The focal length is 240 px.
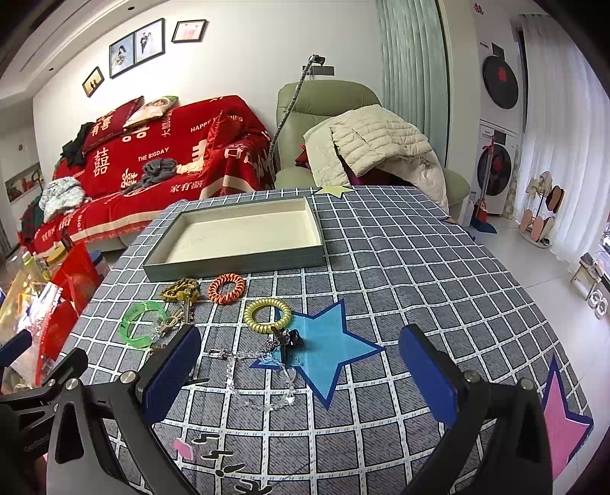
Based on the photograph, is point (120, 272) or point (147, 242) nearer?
point (120, 272)

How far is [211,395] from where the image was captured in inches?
7.48

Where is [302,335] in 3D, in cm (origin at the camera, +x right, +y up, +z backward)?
(0.5, -8.3, -25.0)

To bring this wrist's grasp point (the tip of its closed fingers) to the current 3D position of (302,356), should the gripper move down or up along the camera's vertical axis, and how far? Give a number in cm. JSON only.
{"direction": "down", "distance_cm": 6.3}

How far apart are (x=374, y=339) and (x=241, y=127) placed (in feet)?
5.100

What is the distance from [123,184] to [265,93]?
1377mm

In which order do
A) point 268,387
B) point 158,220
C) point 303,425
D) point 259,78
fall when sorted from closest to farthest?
point 303,425
point 268,387
point 158,220
point 259,78

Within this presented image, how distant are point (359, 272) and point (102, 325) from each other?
0.404 metres

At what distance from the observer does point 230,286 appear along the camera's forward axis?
1.056ft

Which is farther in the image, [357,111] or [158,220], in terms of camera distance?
[357,111]

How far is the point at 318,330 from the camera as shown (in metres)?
0.254

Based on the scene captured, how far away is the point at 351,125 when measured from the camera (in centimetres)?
79.4

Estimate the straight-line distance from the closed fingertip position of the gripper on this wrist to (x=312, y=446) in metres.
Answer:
0.120

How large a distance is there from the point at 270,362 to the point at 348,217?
343mm

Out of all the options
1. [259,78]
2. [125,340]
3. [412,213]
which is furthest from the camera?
[259,78]

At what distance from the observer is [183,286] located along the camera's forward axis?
1.040ft

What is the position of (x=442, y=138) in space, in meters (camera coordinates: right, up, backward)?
(0.873, 0.741, -1.084)

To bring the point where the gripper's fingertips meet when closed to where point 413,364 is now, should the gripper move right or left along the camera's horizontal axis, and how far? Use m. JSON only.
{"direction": "right", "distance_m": 0.049}

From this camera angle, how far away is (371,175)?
31.52 inches

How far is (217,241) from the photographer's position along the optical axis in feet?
1.381

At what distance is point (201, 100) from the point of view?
59.60 inches

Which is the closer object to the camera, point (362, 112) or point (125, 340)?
point (125, 340)

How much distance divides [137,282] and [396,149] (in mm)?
850

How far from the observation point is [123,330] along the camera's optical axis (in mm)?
252

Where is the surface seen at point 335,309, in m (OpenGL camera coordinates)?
(0.045, -0.059, -0.277)

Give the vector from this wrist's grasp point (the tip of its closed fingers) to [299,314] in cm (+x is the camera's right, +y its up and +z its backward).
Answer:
(0.0, -2.8, -14.5)

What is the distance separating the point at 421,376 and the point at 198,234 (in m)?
0.465
